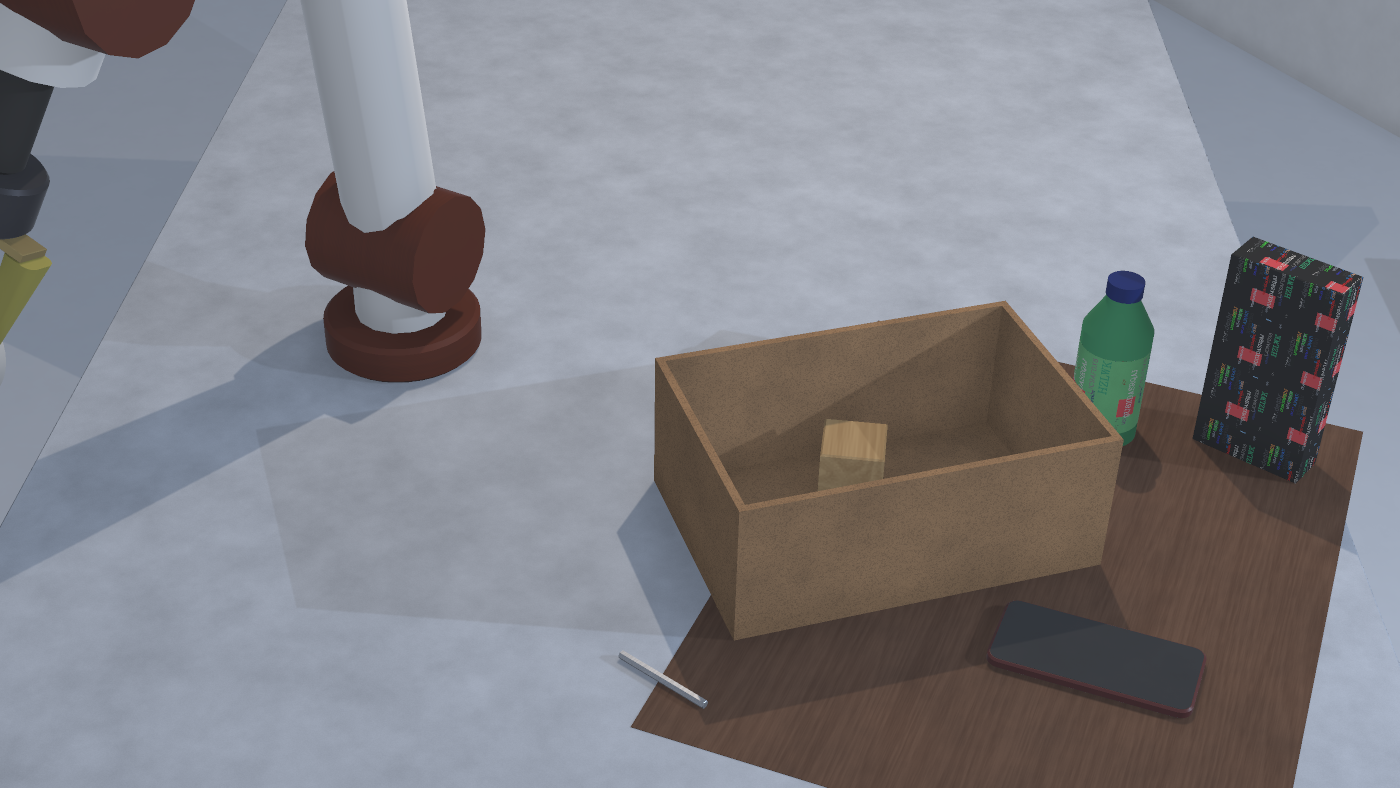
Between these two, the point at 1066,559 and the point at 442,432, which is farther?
the point at 442,432

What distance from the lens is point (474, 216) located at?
163.7cm

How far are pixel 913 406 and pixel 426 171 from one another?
17.72 inches

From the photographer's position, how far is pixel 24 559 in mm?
1448

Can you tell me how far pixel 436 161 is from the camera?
198.5cm

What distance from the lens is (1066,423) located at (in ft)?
4.831

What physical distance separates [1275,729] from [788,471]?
0.435 m

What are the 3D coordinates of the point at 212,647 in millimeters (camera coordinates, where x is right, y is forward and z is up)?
(-352, 1373, -183)

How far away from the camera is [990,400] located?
1.602m

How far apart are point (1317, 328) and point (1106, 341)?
16.3cm

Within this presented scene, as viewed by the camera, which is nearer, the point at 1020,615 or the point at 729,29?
the point at 1020,615

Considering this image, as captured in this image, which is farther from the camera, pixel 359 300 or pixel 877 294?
pixel 877 294

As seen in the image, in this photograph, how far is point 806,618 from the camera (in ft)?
4.597

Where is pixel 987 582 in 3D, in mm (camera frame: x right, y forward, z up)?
(218, 1441, -143)

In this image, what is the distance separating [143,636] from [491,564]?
10.23 inches

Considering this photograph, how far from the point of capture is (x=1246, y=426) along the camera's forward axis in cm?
156.6

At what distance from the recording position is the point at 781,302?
1.773 m
